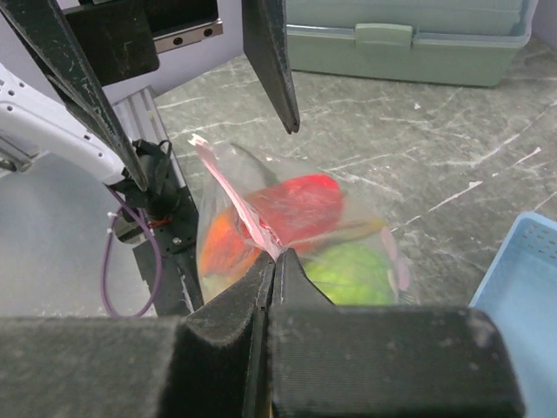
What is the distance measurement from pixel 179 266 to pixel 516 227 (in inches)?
19.51

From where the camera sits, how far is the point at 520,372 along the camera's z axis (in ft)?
1.525

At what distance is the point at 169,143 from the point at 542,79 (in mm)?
676

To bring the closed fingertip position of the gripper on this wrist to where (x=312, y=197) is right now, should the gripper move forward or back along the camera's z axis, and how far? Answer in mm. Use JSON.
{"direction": "forward", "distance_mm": 116}

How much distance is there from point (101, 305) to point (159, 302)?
10.7 centimetres

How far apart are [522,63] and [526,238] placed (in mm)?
362

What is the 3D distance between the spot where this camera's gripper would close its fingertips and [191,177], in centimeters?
58.6

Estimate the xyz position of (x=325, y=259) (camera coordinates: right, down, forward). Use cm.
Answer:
(3.1, 3.3, 24.7)

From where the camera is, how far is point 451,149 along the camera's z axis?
61.7 centimetres

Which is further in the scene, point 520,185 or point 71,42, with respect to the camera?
point 520,185

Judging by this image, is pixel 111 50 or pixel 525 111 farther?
pixel 525 111

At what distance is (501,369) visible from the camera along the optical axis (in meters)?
0.030

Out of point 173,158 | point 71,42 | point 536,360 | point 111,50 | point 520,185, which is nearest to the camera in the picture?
point 71,42

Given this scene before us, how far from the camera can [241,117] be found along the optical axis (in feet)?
2.437

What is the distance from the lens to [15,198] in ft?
2.540

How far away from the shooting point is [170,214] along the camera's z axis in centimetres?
65.9

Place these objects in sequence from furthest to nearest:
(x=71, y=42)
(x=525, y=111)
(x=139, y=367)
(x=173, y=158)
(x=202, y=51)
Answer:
(x=202, y=51) → (x=173, y=158) → (x=525, y=111) → (x=71, y=42) → (x=139, y=367)

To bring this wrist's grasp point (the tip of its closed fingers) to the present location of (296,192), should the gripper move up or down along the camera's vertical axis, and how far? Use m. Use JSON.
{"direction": "up", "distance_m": 0.030}

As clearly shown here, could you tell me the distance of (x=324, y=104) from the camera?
0.714 m

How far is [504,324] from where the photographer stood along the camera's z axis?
490mm

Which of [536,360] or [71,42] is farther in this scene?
[536,360]

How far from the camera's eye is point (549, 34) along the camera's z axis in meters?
0.655

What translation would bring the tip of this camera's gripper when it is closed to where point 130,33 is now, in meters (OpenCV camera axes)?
(-0.082, -0.115, 0.061)

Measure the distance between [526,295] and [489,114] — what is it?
31.1cm

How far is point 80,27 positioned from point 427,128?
578 millimetres

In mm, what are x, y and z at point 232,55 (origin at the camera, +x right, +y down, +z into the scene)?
(-99, -334, 823)

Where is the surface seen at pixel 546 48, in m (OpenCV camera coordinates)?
(0.490, -0.294, 0.662)
